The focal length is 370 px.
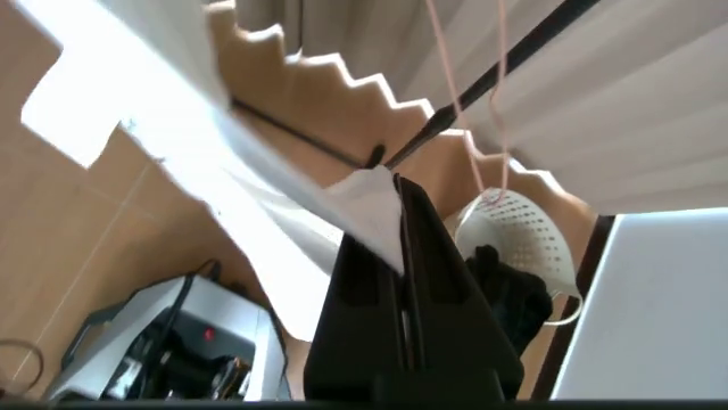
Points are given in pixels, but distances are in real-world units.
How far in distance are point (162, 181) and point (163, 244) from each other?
0.702 ft

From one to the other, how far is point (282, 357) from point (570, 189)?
1.216m

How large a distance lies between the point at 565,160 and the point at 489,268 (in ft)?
1.480

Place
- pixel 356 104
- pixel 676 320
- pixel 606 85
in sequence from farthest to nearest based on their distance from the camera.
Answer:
pixel 356 104 > pixel 676 320 > pixel 606 85

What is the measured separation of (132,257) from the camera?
121.7cm

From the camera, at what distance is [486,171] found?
4.911ft

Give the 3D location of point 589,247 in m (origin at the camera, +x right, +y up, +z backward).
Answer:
(0.937, -0.169, -1.533)

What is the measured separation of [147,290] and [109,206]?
1.313 feet

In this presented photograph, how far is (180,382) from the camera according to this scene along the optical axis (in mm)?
1014

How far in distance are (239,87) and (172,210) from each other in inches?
19.63

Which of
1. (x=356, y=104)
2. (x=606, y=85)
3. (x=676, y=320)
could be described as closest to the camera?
(x=606, y=85)

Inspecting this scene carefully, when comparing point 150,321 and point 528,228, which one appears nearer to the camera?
point 150,321

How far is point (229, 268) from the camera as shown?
127.5cm

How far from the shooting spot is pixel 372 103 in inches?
56.69

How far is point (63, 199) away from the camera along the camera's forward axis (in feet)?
3.906

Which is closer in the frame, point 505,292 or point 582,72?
point 582,72

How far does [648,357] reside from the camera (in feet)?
3.673

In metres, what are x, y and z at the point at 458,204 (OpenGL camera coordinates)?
(0.374, 0.010, -1.464)

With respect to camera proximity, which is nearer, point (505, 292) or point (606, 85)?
point (606, 85)

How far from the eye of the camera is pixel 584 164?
123.8 cm

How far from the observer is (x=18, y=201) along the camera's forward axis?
1162 mm

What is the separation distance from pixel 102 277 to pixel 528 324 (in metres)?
1.332

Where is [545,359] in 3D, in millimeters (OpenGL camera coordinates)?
(723, -608, -1473)
